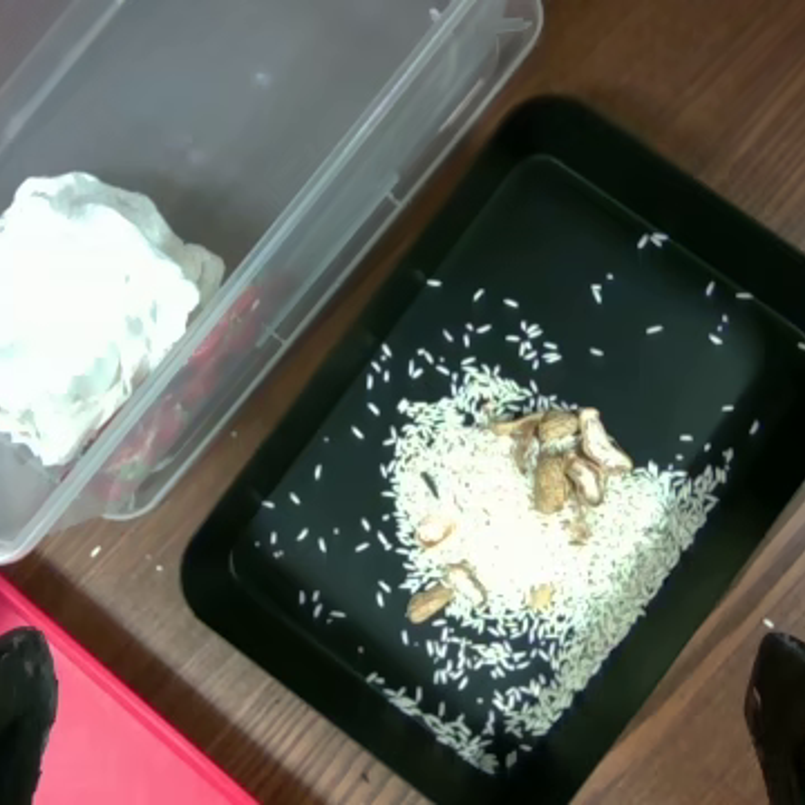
Question: How far laterally do the gripper fingers have to travel to be aligned with the black tray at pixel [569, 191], in inches?
Answer: 3.0 inches to the right

Question: I want to point straight at the black tray. In my camera view, up or down?
Answer: Up

Question: Please estimate how far the black tray lies ahead of the gripper tips along its pointing axis. Give it in inches.
Answer: Around 10.9 inches

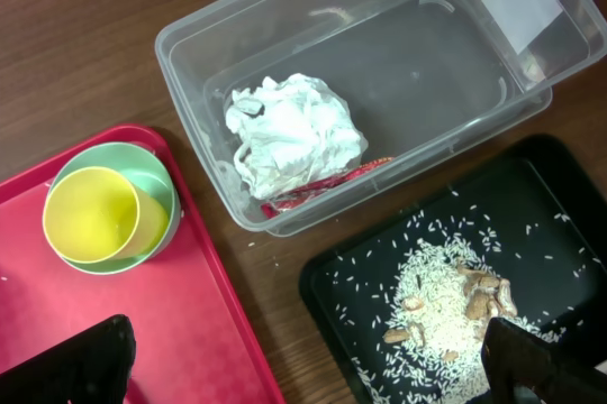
Question: How far laterally do the gripper fingers have to travel to be aligned with the yellow-green cup, in inches?
Answer: 7.3 inches to the left

Question: Please estimate how far the yellow-green cup lies ahead of the gripper tips along its pointing axis. Give it in inches.
Answer: Around 8.6 inches

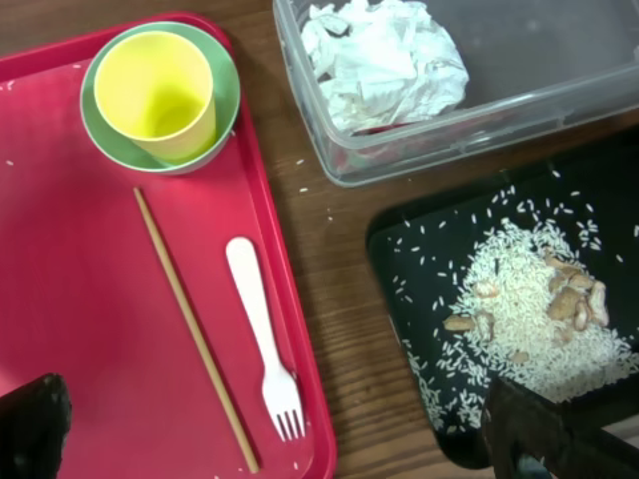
Question: How far laterally do the gripper fingers have to travel to be aligned with the yellow-green cup, in inches?
Answer: 3.6 inches to the left

Question: Please estimate how far the red serving tray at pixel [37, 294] lies ahead of the gripper tips along its pointing axis. Give it in inches.
Answer: Around 8.8 inches

